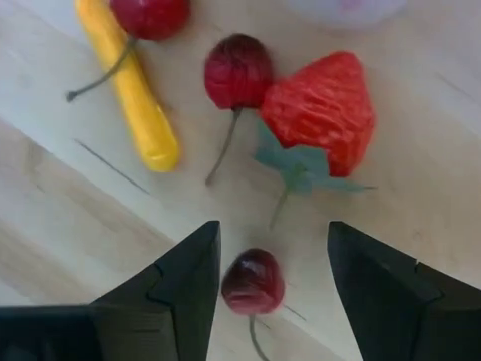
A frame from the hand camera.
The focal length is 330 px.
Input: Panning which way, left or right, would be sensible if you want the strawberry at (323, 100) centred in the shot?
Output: Right
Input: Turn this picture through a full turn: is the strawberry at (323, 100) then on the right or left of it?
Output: Right
